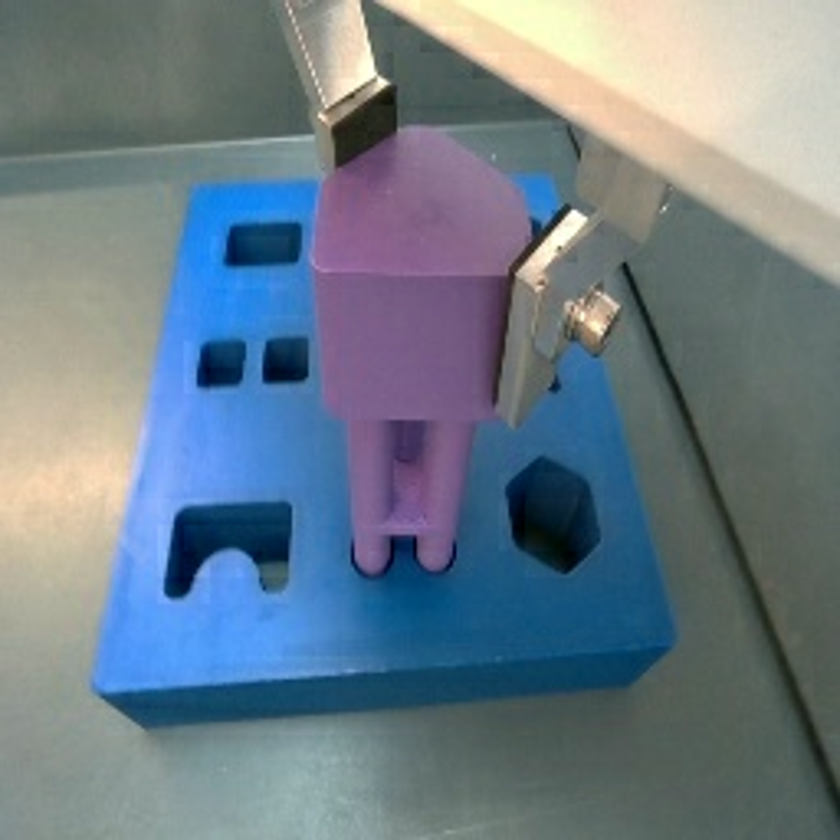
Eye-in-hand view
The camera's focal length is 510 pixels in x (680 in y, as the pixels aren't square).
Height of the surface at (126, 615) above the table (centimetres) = 5.0
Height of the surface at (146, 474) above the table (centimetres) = 5.0
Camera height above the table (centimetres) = 25.1
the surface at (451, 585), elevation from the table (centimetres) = 4.9
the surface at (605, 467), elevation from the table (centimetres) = 4.9
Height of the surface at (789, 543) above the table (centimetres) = 2.2
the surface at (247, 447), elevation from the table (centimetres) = 5.0
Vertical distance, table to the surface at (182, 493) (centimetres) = 5.0
